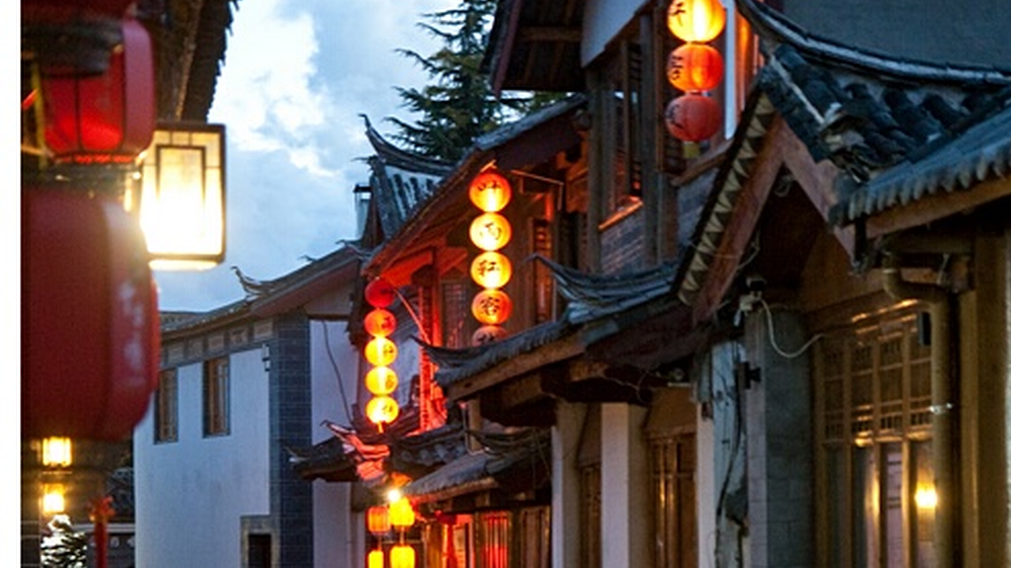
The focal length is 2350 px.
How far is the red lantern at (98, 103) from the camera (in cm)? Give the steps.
Edge pixels: (129, 19), (129, 164)
Real size: about 37.1 cm
Apparent size = 164 - 19 = 145 px
Depth = focal length * real size / apparent size = 2350 * 37.1 / 145 = 601.3 cm
